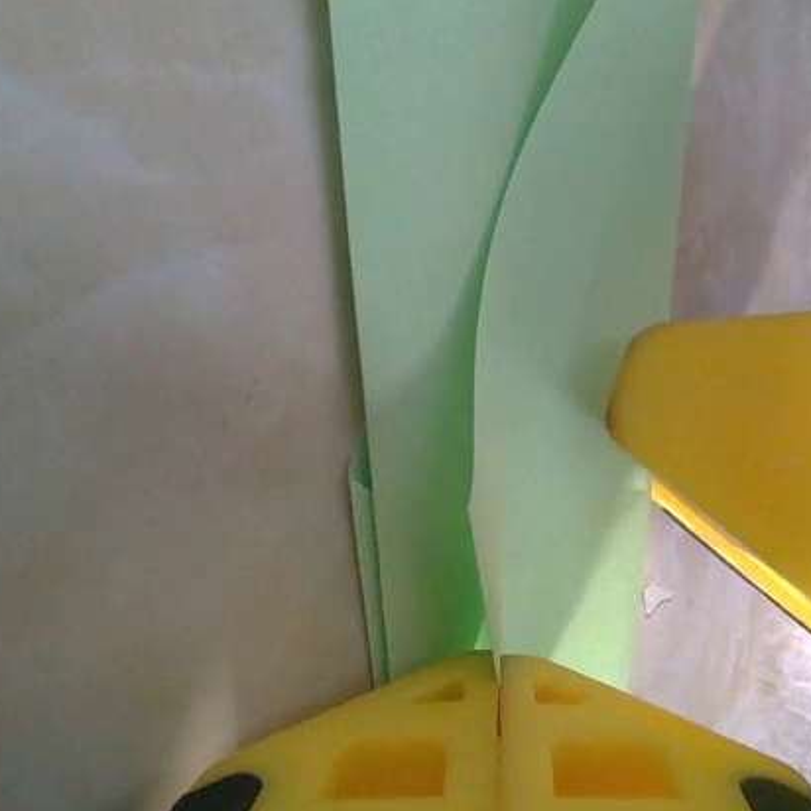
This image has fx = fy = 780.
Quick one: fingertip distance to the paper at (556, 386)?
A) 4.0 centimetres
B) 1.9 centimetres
A) 4.0 centimetres
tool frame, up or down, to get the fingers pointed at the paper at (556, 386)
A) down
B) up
B) up
